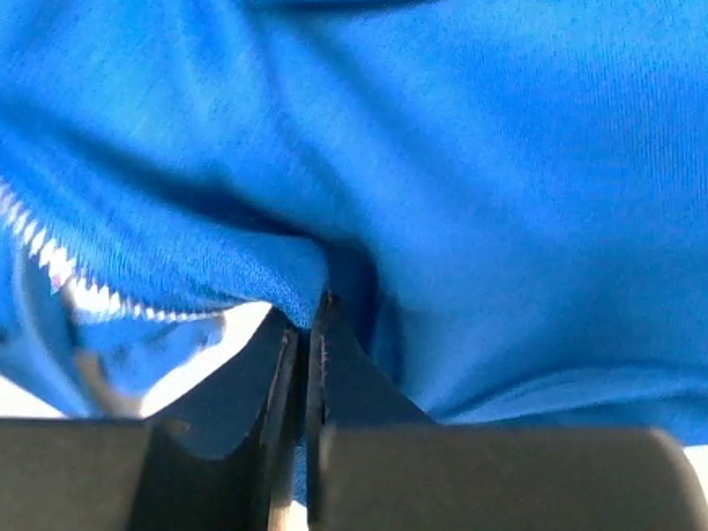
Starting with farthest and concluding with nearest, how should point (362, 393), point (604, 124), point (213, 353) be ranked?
point (213, 353) > point (604, 124) > point (362, 393)

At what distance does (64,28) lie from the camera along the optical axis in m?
0.15

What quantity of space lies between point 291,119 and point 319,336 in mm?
58

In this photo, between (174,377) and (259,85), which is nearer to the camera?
(259,85)

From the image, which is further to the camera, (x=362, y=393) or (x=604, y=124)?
(x=604, y=124)

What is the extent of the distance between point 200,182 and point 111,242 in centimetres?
2.6

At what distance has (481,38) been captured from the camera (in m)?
0.14

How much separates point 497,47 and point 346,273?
63 millimetres

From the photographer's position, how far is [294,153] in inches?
5.85

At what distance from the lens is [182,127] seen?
0.15 m

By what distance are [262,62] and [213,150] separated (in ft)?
0.08

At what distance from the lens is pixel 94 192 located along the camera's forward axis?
6.06 inches

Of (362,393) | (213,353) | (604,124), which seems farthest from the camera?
(213,353)

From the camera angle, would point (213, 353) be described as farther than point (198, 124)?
Yes

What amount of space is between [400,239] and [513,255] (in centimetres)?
2.7

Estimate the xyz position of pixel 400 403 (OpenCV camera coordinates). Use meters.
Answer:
(0.006, 0.018, 0.084)

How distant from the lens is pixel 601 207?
0.482 feet

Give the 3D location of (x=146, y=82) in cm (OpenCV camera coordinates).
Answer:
(-5.0, -4.4, 15.0)

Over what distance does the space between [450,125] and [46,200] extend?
0.327 ft

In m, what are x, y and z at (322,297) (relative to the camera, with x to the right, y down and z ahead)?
(-0.007, 0.007, 0.138)

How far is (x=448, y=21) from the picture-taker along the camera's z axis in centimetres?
14.2

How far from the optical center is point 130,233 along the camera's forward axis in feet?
0.50

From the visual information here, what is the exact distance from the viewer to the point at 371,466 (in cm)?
3.3
